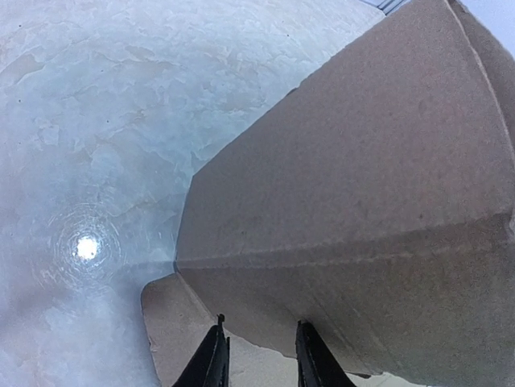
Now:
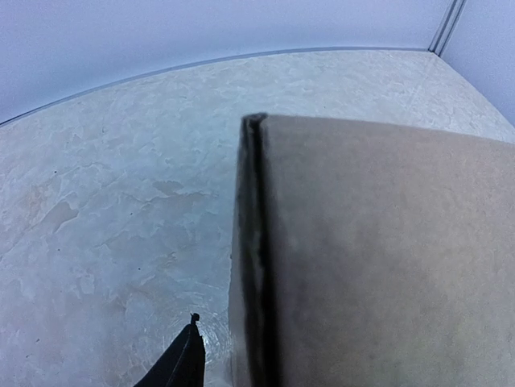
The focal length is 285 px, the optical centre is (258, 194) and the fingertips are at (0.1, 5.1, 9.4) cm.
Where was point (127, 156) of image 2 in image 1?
[100, 19]
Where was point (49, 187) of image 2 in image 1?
[12, 40]
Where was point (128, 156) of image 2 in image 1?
[101, 20]
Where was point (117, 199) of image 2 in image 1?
[87, 56]
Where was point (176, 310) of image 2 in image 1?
[143, 162]
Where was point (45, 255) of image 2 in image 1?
[3, 107]
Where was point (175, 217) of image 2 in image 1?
[145, 79]
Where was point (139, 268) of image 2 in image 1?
[107, 121]
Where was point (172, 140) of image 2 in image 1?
[146, 13]
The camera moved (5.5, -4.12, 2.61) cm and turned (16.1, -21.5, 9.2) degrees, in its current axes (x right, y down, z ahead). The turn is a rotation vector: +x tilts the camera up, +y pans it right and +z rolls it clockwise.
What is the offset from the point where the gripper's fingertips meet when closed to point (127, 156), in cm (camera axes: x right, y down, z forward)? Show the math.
Match in image 1: (100, 19)
Lens distortion: too large to triangulate
Depth by eye ≈ 27.0 cm
Right of the camera ≈ -13.4 cm
Down from the camera ≈ -3.9 cm
Offset = (right, down, depth) - fingertips = (-13.4, -3.9, 27.0) - (0.1, 5.1, 9.4) = (-13.5, -9.0, 17.6) cm
Is that point where the fingertips would close? no
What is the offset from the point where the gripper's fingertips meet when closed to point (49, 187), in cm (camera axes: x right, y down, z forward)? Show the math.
Match in image 1: (12, 40)
Lens distortion: too large to triangulate
Depth by eye ≈ 23.8 cm
Right of the camera ≈ -21.5 cm
Down from the camera ≈ -0.7 cm
Offset = (right, down, depth) - fingertips = (-21.5, -0.7, 23.8) - (0.1, 5.1, 9.4) = (-21.6, -5.8, 14.4) cm
Is that point where the fingertips would close? no
